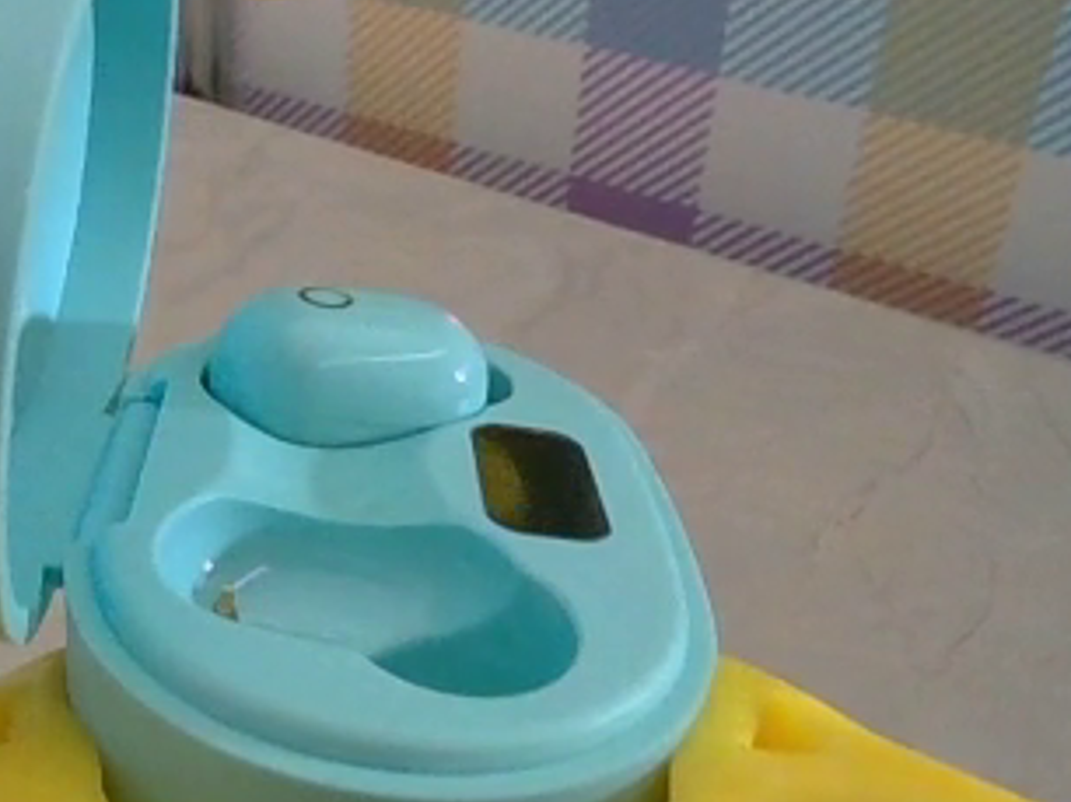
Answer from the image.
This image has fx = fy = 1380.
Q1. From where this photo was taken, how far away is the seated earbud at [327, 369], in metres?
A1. ~0.096 m.

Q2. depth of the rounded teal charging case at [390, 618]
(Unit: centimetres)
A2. ~8.7 cm.

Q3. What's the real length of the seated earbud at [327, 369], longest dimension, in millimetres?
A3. ~21 mm.

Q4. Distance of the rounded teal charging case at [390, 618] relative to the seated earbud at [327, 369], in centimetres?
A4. ~1.8 cm.

